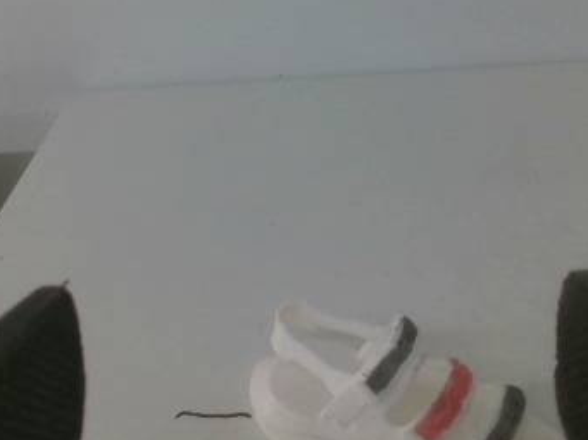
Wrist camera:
the depth at the shoe at (388, 387)?

28.7 cm

how much sideways and how much vertical for the gripper to target the shoe at (388, 387)

Right 3.0 cm; down 12.1 cm

